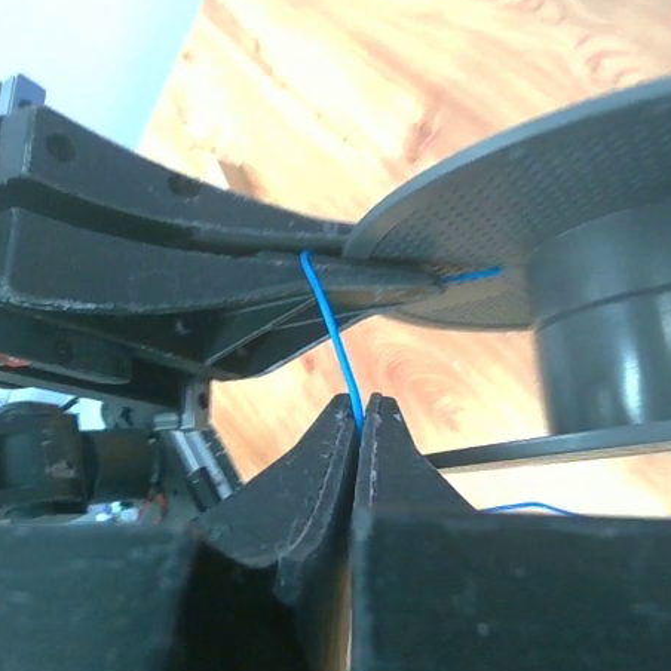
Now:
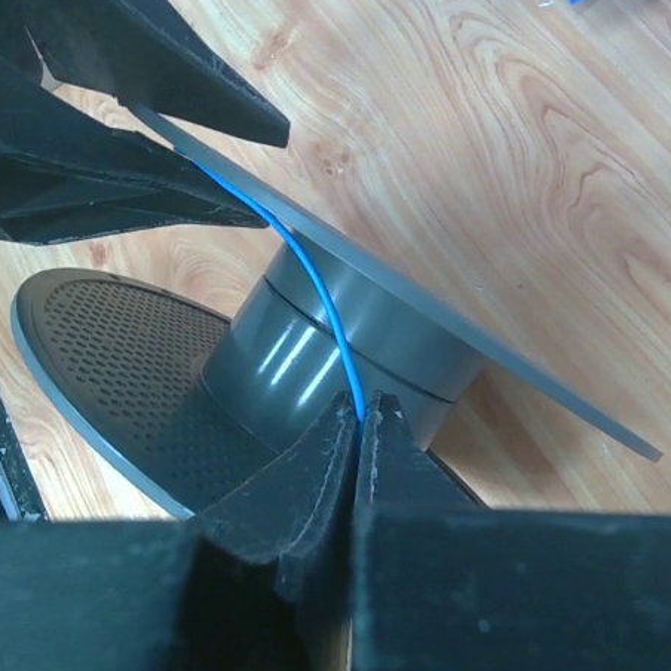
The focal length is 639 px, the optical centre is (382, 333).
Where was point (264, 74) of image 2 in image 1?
[418, 164]
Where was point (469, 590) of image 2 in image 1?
on the gripper
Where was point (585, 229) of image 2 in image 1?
out of view
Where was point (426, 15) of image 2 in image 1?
[560, 66]
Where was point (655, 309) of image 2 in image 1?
out of view
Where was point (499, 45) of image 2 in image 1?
[643, 74]
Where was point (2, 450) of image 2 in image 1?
hidden
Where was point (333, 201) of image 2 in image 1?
hidden
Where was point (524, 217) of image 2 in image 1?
out of view
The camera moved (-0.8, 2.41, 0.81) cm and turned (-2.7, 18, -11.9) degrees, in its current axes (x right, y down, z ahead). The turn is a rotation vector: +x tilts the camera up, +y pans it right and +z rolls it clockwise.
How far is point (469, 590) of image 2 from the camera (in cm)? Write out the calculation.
Same point in image 1: it moves with the camera, so can't triangulate
Depth by eye ≈ 3.1 cm
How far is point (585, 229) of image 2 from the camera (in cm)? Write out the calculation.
Same point in image 1: out of view, so can't triangulate
Depth by eye ≈ 29.9 cm
